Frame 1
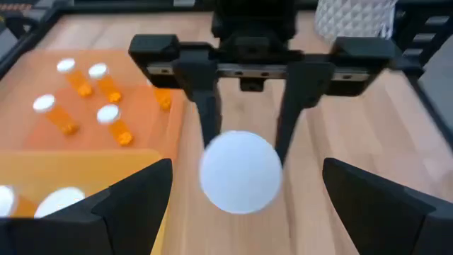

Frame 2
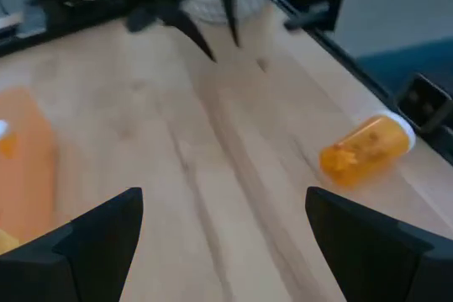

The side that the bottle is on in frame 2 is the right.
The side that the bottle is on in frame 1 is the left.
